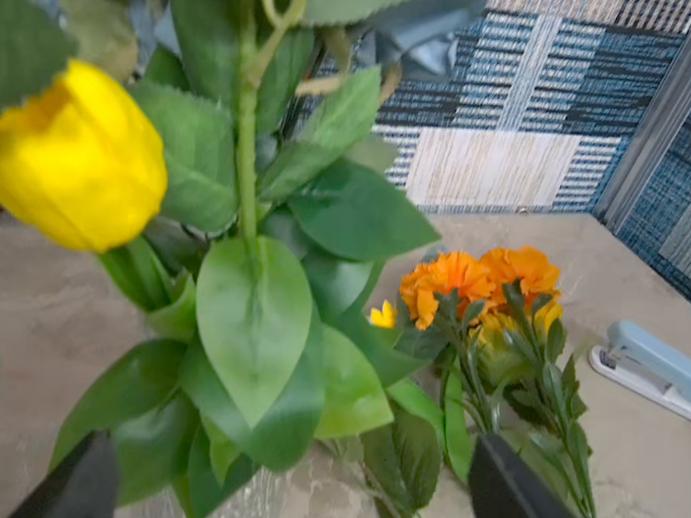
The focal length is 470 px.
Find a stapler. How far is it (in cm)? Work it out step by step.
Position in the image: (635, 359)
Edge pixels: (649, 398), (678, 352)
Size in pixels = √((678 - 649)² + (398 - 352)²) = 54 px
Physical size ≈ 5.0 cm
Distance = focal length × physical size / size in pixels = 470 × 5.0 / 54 = 43.5 cm
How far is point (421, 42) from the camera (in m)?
0.132
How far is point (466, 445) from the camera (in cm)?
34.9
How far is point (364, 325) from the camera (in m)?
0.167
